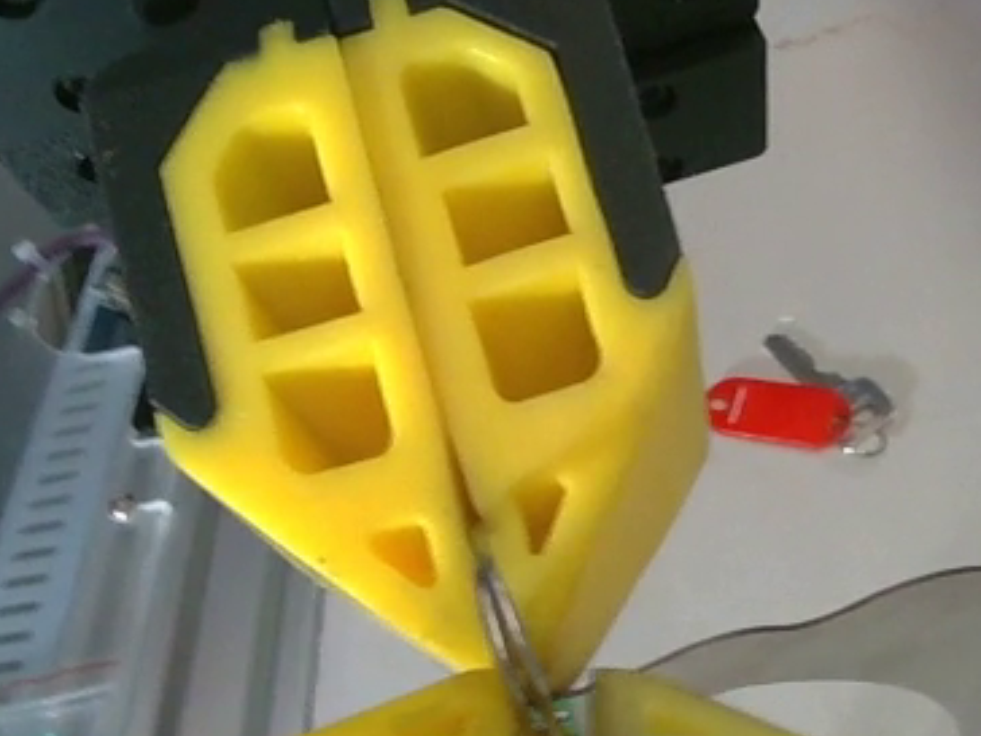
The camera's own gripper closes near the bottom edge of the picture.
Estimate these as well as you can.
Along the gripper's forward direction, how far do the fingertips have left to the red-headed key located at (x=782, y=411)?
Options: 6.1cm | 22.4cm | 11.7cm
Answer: 22.4cm
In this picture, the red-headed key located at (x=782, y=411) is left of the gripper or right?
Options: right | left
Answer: right
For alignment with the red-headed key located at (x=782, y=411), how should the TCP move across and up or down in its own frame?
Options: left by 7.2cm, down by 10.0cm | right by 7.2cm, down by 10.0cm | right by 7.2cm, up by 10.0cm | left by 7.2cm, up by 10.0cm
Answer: right by 7.2cm, down by 10.0cm
